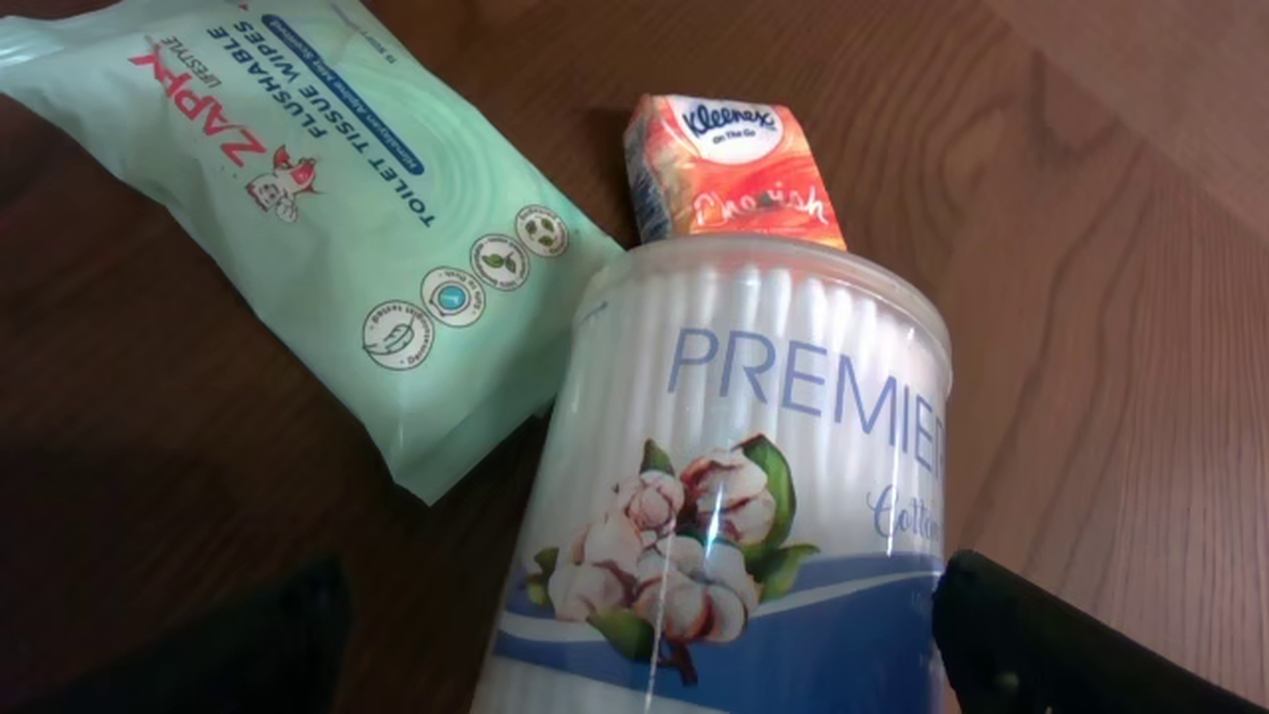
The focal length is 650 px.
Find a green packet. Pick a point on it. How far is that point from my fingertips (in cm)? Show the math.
Where the fingertips would meet: pixel (633, 586), depth ~ 9.5 cm
Green packet: pixel (403, 248), depth ~ 13.7 cm
Ahead = object depth - fingertip depth = 13.7 - 9.5 = 4.2 cm
Right of the fingertips ~ -4.9 cm
Down from the fingertips ~ -5.7 cm
Total distance = sqrt(ahead**2 + right**2 + down**2) = sqrt(4.2**2 + (-4.9)**2 + (-5.7)**2) = 8.6 cm
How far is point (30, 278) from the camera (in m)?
0.13
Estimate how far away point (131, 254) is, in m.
0.14
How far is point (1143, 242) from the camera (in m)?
0.32
